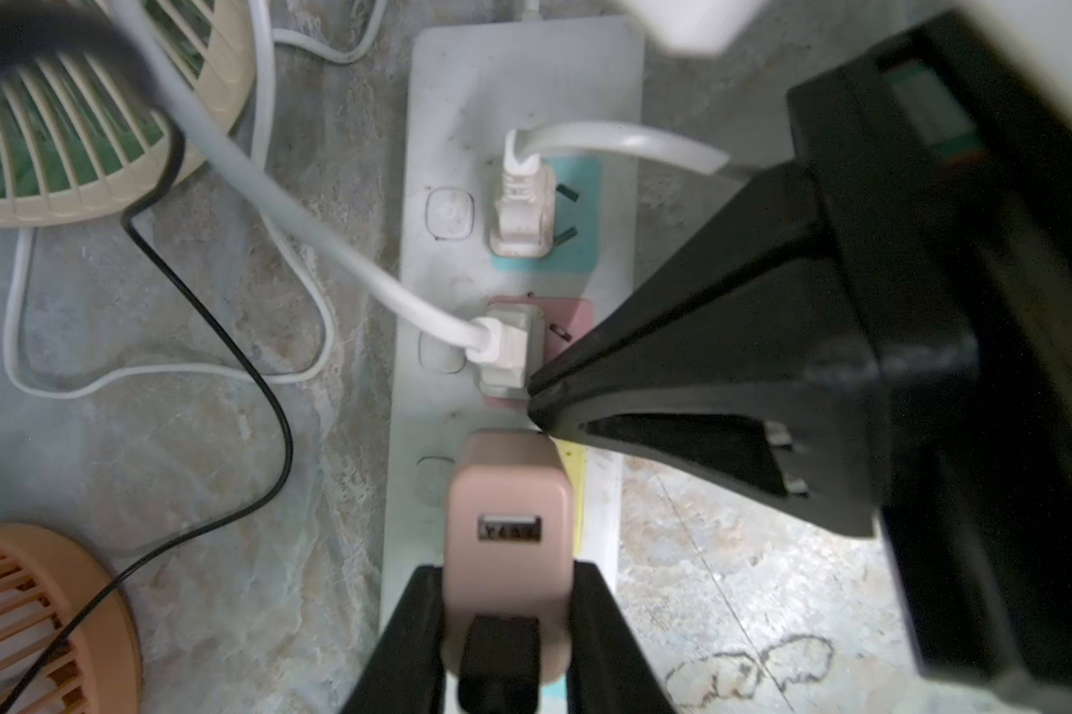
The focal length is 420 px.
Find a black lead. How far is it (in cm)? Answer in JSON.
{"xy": [499, 666], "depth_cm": 6.6}
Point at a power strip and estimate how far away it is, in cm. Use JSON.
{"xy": [522, 75], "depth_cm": 13.4}
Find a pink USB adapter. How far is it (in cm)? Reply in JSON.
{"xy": [509, 502], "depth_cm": 8.0}
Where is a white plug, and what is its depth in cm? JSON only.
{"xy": [512, 347], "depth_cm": 11.5}
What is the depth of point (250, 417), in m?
0.182
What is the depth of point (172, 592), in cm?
18.9
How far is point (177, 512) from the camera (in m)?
0.188
